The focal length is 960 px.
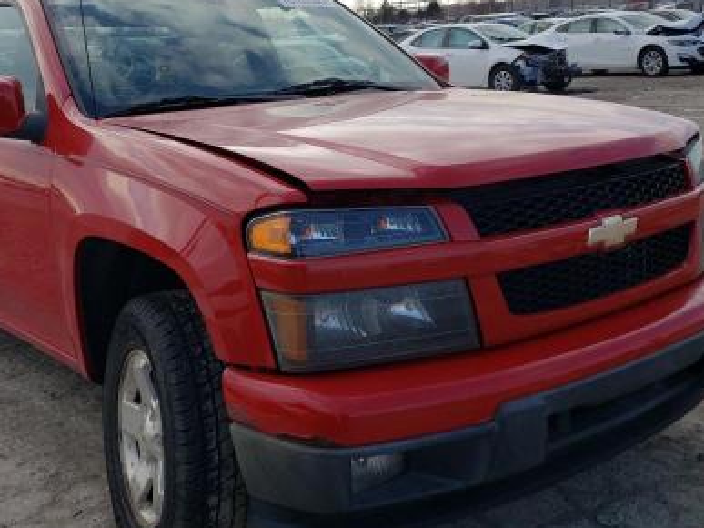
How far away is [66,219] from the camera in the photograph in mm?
2997

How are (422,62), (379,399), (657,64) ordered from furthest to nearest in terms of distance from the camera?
(657,64)
(422,62)
(379,399)

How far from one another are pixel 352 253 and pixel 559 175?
630 millimetres

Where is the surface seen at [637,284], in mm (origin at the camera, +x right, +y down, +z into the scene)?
(793, 57, 2677)

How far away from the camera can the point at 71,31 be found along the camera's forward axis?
3.39 meters

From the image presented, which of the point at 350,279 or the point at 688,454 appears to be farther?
the point at 688,454

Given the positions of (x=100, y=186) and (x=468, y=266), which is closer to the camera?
(x=468, y=266)

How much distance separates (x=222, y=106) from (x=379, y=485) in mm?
1522

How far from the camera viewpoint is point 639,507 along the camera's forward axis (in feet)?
10.1

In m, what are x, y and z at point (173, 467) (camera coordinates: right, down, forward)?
(-0.46, 0.52, 2.48)

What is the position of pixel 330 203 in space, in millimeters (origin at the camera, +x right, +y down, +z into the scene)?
(-51, -143, 2238)

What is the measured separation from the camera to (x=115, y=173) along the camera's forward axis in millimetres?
2757

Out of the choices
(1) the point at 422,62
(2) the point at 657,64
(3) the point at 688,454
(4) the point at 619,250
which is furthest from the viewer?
(2) the point at 657,64

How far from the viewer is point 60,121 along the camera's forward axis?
312 centimetres

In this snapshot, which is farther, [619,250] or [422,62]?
[422,62]

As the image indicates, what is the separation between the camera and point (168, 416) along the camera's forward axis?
248 centimetres

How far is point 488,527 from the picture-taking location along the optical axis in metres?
3.02

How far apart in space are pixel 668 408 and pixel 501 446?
0.76m

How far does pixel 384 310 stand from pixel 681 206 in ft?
3.53

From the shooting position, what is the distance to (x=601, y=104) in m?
3.27

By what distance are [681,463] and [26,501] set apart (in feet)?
7.44

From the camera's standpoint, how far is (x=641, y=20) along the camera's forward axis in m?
22.2

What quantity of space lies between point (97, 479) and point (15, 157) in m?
1.19
